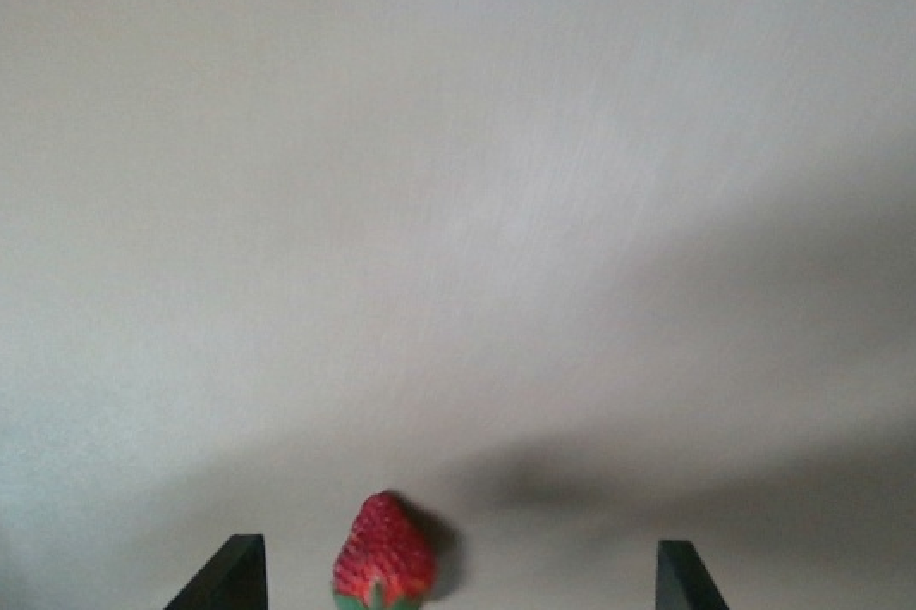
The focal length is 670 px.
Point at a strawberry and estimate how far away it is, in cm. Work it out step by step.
Pixel: (382, 581)
Opposite edges: (344, 544), (430, 587)
Size in the image = sqrt((430 - 344)**2 + (587 - 544)**2) = 96 px
Physical size ~ 3.2 cm
Depth = focal length * physical size / size in the image = 670 * 3.2 / 96 = 22.3 cm
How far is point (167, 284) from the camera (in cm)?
25.0
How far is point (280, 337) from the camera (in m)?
0.234
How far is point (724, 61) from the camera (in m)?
0.168
